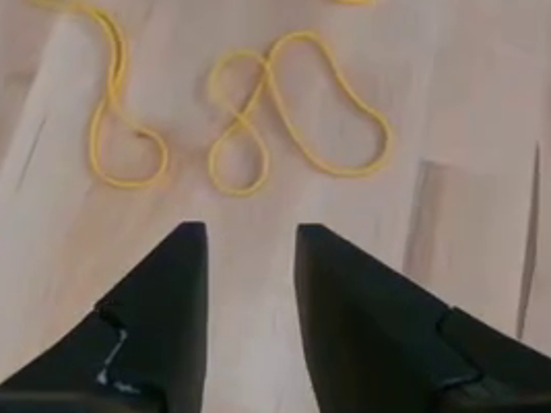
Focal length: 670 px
Which one is farther, camera-wise: the spot at pixel (341, 325) or the spot at pixel (228, 296)?
Answer:
The spot at pixel (228, 296) is deeper.
What's the camera's distance to the spot at pixel (77, 215)? Roughly is fine.
Answer:
That's 28 cm.
If I drew a straight line from the spot at pixel (228, 296) to the spot at pixel (463, 271), how long would it be? Roughly is fine.
Answer:
Estimated: 9 cm.
please estimate depth for the spot at pixel (463, 271)
Roughly is fine.
Answer:
The spot at pixel (463, 271) sits about 27 cm away.
